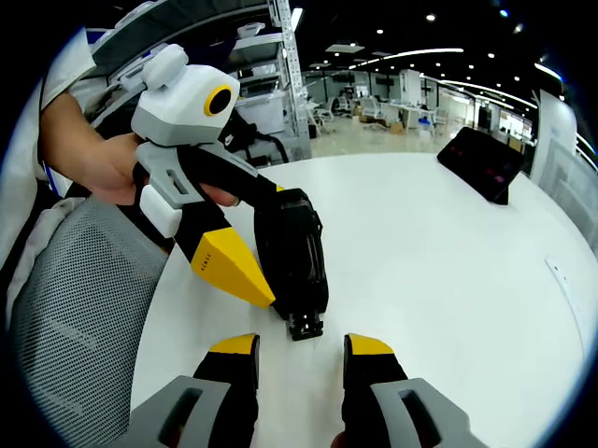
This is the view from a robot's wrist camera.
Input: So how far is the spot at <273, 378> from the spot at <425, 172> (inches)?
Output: ~17.9 inches
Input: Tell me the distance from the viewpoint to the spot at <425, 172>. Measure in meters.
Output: ~0.359 meters
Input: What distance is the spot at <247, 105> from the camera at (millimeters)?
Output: ~887 millimeters
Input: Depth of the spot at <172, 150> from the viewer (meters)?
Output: ~0.105 meters
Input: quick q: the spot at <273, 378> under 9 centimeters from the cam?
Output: No
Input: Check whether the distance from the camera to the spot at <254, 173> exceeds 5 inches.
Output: Yes
